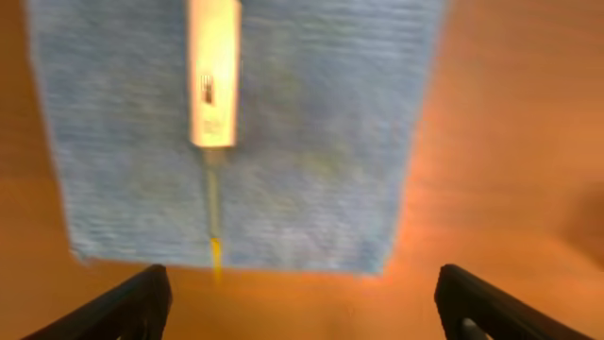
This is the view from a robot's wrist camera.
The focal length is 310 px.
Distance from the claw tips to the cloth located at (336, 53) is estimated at 19.4 cm.
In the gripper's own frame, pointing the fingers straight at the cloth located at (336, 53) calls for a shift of 1.9 cm right and 5.0 cm up.
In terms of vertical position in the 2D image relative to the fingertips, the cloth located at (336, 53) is further up.
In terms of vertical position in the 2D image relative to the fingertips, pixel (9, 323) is further down.
